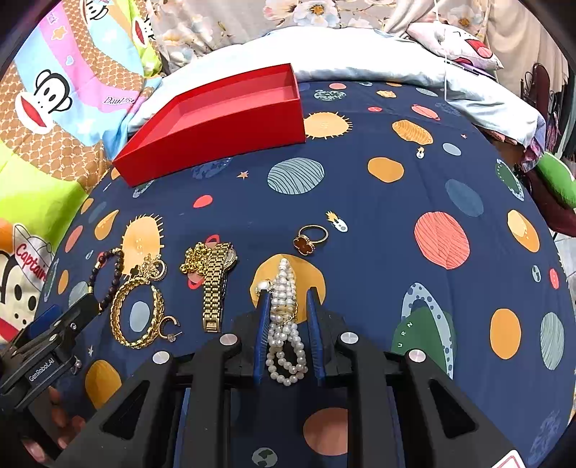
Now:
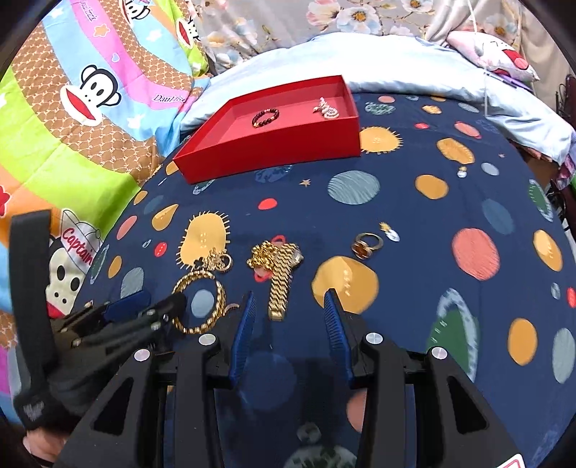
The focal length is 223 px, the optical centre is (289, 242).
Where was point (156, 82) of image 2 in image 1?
[107, 84]
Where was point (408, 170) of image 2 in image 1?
[359, 153]
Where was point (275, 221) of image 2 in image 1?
[210, 219]
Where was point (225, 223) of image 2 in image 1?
[159, 226]
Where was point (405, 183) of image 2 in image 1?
[356, 167]
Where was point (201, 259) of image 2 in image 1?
[136, 268]
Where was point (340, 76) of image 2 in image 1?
[289, 64]
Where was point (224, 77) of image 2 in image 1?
[176, 75]
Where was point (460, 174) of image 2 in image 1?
[418, 155]
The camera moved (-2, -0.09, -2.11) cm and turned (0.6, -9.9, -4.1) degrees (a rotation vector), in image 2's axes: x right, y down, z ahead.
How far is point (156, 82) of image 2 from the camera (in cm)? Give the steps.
Same point in image 1: (107, 84)
Lens distortion: too large to triangulate
Estimated depth ~ 49.7 cm
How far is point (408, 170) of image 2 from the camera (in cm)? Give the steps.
Same point in image 1: (359, 153)
Lens distortion: too large to triangulate
Estimated depth ~ 20.2 cm
